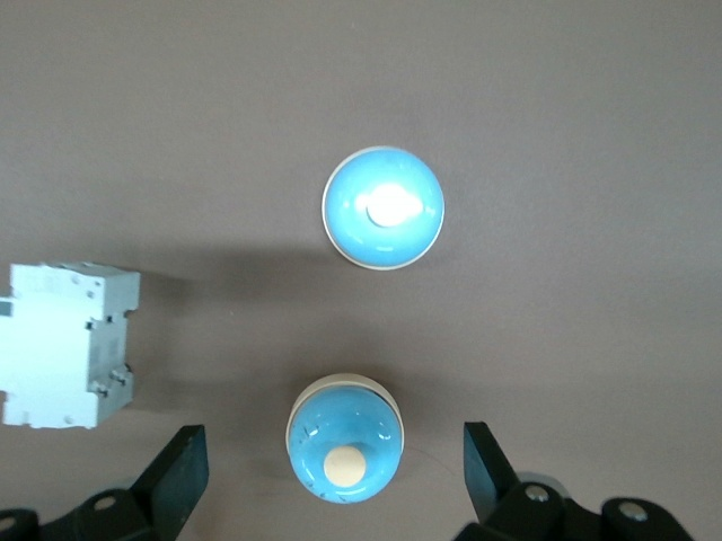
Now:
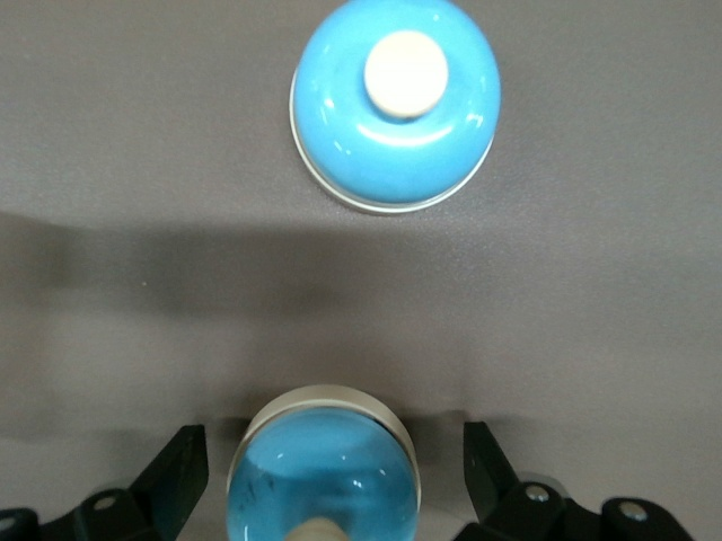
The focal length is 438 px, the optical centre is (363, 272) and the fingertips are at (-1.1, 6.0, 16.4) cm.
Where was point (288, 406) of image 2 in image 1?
[322, 386]
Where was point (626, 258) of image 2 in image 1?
[528, 291]
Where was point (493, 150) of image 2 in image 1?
[443, 229]
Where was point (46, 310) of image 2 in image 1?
[173, 329]
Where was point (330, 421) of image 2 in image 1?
[349, 394]
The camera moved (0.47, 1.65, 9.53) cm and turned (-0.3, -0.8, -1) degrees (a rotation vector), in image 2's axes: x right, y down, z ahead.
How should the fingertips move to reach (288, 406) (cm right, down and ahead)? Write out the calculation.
Same point in image 1: (322, 386)
Lens distortion: small
With the camera's turn undone = (322, 386) rotated by (0.3, 0.8, 1) degrees = (326, 383)
Shift in x = 326 − 288 = 38 px
Pixels from centre = 326 − 363 = -37 px
Depth = (focal length × move right − pixels from centre × move ahead) / shift = (438 × 0.47 − (-37) × 9.53) / 38 = (205.86 − (-352.61)) / 38 = 558.47 / 38 = 14.7 cm
Right of the camera = (x − centre x) × depth / focal length = (288 − 363) × 14.7 / 438 = -2.5 cm
Down from the camera = (y − centre y) × depth / focal length = (406 − 272) × 14.7 / 438 = 4.5 cm
From the fingertips = (right, down, depth) − fingertips = (-2.5, 4.5, 14.7) − (-1.1, 6.0, 16.4) = (-1.4, -1.5, -1.7) cm
Is that point where the fingertips would close? maybe
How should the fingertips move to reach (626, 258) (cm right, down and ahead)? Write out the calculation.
Same point in image 1: (528, 291)
Lens distortion: small
With the camera's turn undone = (528, 291) rotated by (0.3, 0.8, 1) degrees = (535, 292)
Shift in x = 535 − 626 = -91 px
Pixels from centre = 535 − 363 = 172 px
Depth = (focal length × move right − pixels from centre × move ahead) / shift = (438 × 0.47 − 172 × 9.53) / (-91) = (205.86 − 1639.16) / (-91) = -1433.3 / (-91) = 15.8 cm
Right of the camera = (x − centre x) × depth / focal length = (626 − 363) × 15.8 / 438 = 9.5 cm
Down from the camera = (y − centre y) × depth / focal length = (258 − 272) × 15.8 / 438 = -0.5 cm
From the fingertips = (right, down, depth) − fingertips = (9.5, -0.5, 15.8) − (-1.1, 6.0, 16.4) = (10.6, -6.5, -0.6) cm
Is that point where the fingertips would close? no
